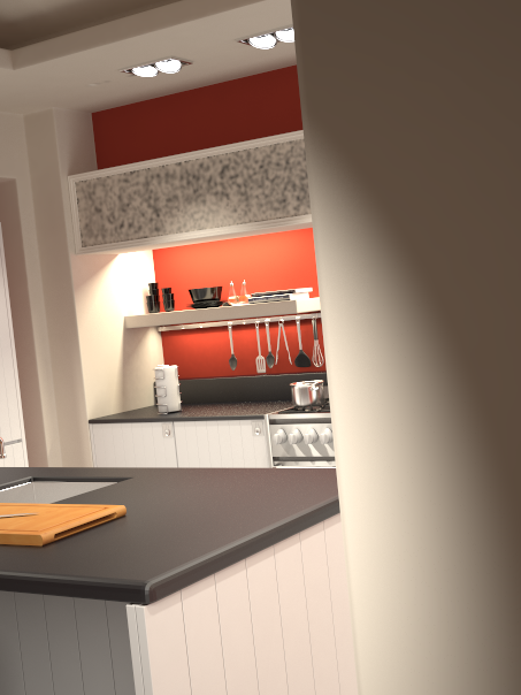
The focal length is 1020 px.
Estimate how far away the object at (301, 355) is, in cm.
661.4
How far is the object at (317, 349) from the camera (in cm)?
653.6
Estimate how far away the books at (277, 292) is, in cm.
645.7
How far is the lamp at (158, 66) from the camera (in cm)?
560.7
